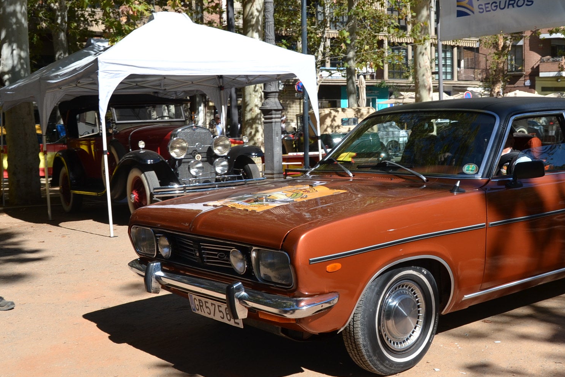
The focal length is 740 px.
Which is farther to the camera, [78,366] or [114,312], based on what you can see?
[114,312]

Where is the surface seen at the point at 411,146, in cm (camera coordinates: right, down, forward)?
(93, -30, 530)

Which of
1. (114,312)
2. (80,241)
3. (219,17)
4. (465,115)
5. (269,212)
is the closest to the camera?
(269,212)

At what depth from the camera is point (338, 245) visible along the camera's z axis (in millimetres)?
3981

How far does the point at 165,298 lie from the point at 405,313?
2.94 metres

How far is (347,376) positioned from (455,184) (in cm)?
140

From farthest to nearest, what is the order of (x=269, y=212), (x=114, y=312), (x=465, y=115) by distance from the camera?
1. (x=114, y=312)
2. (x=465, y=115)
3. (x=269, y=212)

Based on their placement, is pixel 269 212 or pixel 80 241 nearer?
pixel 269 212

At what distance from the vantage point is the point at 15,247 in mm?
9710

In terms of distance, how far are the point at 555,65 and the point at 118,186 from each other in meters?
54.1

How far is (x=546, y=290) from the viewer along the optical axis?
6284mm

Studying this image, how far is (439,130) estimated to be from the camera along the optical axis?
5.24m

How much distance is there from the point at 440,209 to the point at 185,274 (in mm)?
1631

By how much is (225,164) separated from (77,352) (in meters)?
6.30

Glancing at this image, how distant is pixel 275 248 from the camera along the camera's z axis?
13.0 feet

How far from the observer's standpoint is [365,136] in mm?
5733

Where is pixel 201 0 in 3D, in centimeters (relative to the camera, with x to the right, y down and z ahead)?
(-292, -685, 2746)

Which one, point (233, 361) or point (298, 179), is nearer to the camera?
point (233, 361)

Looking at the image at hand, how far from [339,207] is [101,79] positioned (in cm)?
625

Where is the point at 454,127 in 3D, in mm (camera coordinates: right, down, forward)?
(1212, -434, 5182)

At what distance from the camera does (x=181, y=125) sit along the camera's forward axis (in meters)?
12.4

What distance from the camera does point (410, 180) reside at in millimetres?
4998

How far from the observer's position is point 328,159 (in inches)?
230
